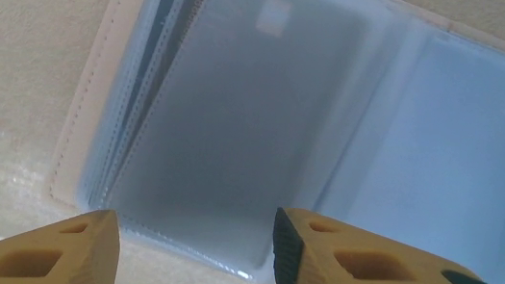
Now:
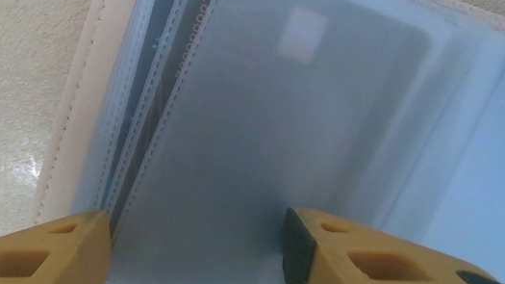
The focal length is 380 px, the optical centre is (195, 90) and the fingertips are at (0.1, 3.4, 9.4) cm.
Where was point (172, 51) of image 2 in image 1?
[176, 26]
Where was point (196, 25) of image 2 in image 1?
[195, 7]
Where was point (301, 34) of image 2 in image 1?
[273, 15]
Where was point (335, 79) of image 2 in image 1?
[299, 51]
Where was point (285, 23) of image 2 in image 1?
[261, 6]
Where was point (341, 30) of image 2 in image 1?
[304, 14]
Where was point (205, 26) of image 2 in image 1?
[202, 9]
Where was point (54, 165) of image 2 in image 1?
[75, 121]
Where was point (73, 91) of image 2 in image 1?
[95, 60]
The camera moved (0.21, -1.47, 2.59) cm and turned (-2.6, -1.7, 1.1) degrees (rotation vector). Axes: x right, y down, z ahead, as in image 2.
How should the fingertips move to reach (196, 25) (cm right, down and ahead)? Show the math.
In image 1: (195, 7)
Lens distortion: small
Corrected for the turn = (195, 7) rotated by (2.6, 1.7, -1.1) degrees = (205, -11)
Parallax in y = -11 - 25 = -36 px
Pixels from centre = -11 - 90 = -101 px
Depth = (focal length · move down - pixels from centre · move ahead) / parallax = (380 · (-1.47) - (-101) · 2.59) / (-36) = (-558.6 - (-261.59)) / (-36) = -297.01 / (-36) = 8.3 cm
Right of the camera = (x - centre x) · depth / focal length = (196 - 195) · 8.3 / 380 = 0.0 cm
Down from the camera = (y - centre y) · depth / focal length = (25 - 90) · 8.3 / 380 = -1.4 cm
Offset = (right, down, depth) - fingertips = (0.0, -1.4, 8.3) - (0.1, 3.4, 9.4) = (-0.1, -4.8, -1.1) cm
Between the fingers? no
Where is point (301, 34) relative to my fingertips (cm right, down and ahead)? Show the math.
In image 1: (273, 15)
Lens distortion: small
Corrected for the turn = (273, 15) rotated by (2.6, 1.7, -1.1) degrees = (284, -5)
Parallax in y = -5 - 34 = -39 px
Pixels from centre = -5 - 90 = -95 px
Depth = (focal length · move down - pixels from centre · move ahead) / parallax = (380 · (-1.47) - (-95) · 2.59) / (-39) = (-558.6 - (-246.05)) / (-39) = -312.55 / (-39) = 8.0 cm
Right of the camera = (x - centre x) · depth / focal length = (301 - 195) · 8.0 / 380 = 2.2 cm
Down from the camera = (y - centre y) · depth / focal length = (34 - 90) · 8.0 / 380 = -1.2 cm
Offset = (right, down, depth) - fingertips = (2.2, -1.2, 8.0) - (0.1, 3.4, 9.4) = (2.1, -4.6, -1.4) cm
Between the fingers? no
